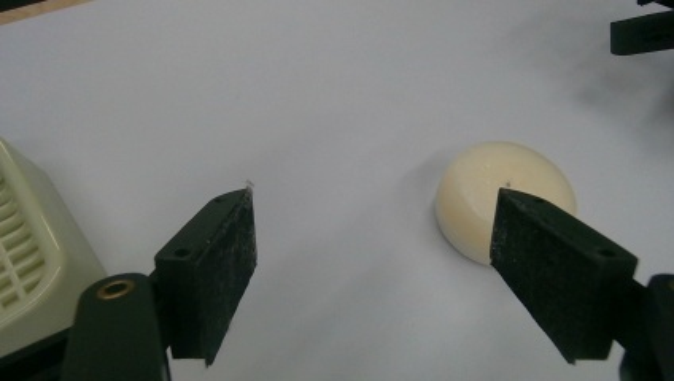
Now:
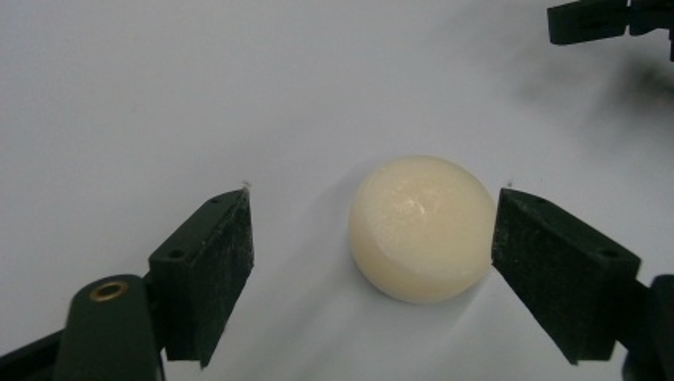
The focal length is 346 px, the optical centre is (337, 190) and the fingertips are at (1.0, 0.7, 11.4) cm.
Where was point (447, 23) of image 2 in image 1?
[508, 35]
